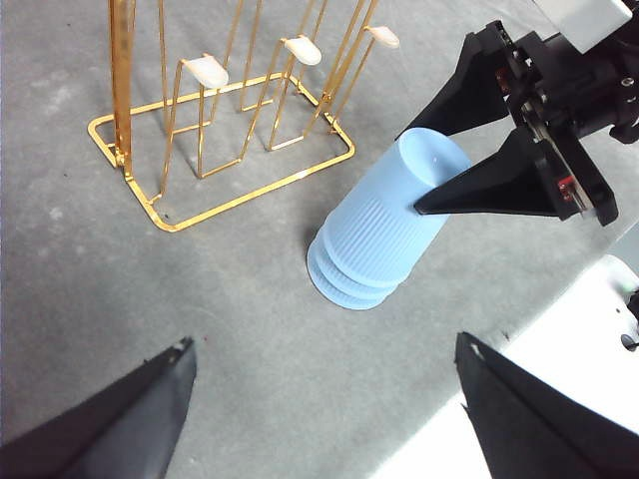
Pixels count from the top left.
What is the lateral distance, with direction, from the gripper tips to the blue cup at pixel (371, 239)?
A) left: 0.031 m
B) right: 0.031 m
B) right: 0.031 m

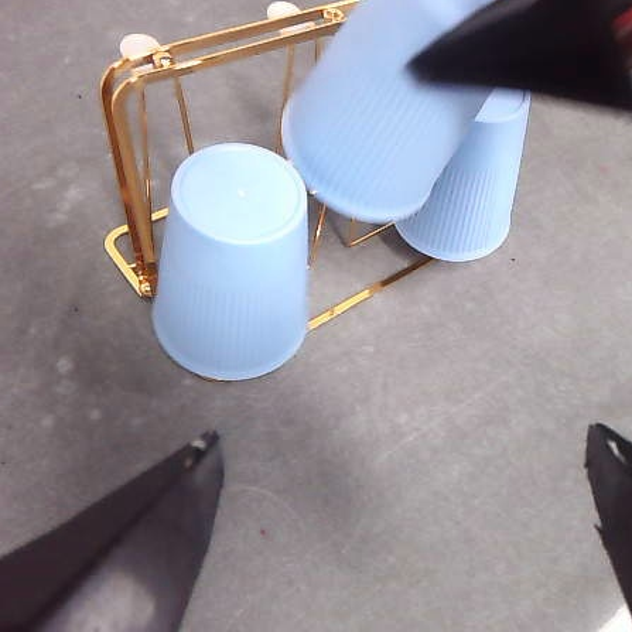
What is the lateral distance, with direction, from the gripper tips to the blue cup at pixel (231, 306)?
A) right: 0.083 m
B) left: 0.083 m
B) left: 0.083 m

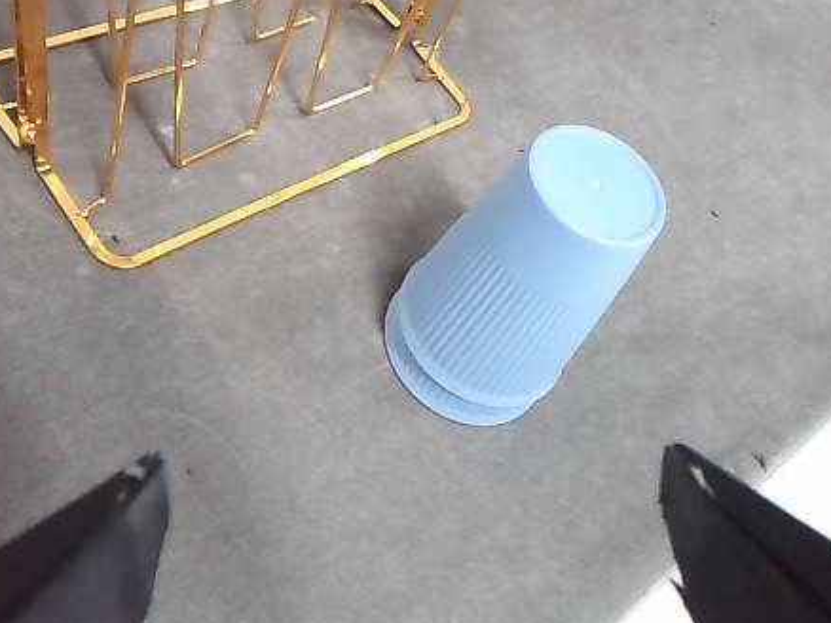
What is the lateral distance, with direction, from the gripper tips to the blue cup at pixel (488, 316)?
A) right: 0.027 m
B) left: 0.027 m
A) right: 0.027 m

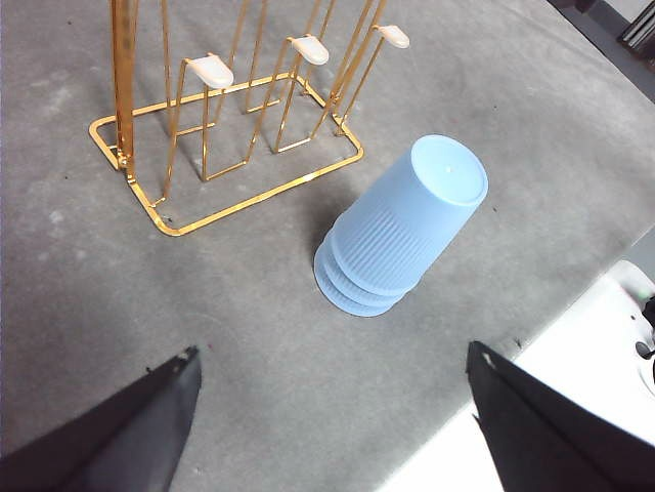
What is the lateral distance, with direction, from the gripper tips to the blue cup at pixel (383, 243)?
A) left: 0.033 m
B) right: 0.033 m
B) right: 0.033 m

